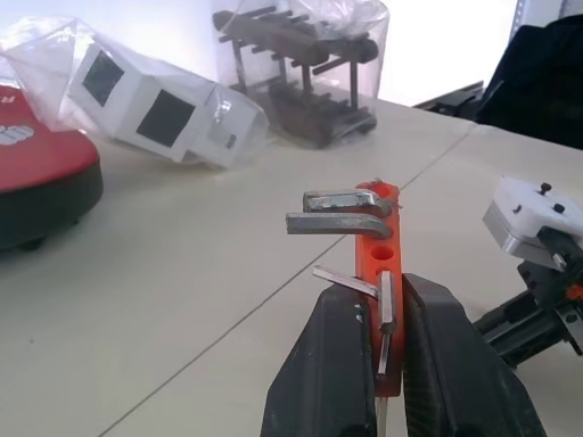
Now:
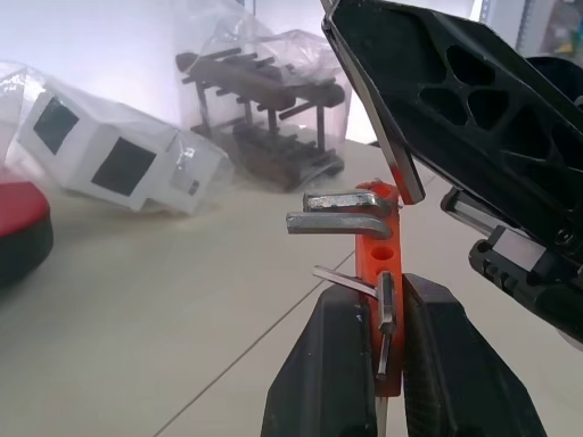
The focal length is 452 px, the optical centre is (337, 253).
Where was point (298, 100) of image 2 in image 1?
[332, 56]
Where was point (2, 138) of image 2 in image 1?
[56, 88]
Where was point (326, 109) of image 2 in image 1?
[359, 66]
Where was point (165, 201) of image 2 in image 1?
[204, 154]
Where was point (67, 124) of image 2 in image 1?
[114, 77]
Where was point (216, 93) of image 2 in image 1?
[252, 51]
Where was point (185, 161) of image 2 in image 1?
[222, 114]
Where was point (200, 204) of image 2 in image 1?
[237, 158]
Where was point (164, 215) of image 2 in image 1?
[203, 167]
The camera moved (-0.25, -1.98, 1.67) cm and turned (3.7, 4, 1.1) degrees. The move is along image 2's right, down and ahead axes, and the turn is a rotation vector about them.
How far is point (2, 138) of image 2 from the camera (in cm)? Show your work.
In image 1: (56, 88)
Lens distortion: too large to triangulate
Depth by eye ≈ 35.4 cm
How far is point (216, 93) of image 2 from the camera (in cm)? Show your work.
In image 1: (252, 51)
Lens distortion: small
Without the rotation = (252, 51) rotated by (-3.7, -4, -1.1) degrees = (218, 84)
Parallax in y = 84 - 93 = -9 px, too small to triangulate
Depth by eye ≈ 52.5 cm
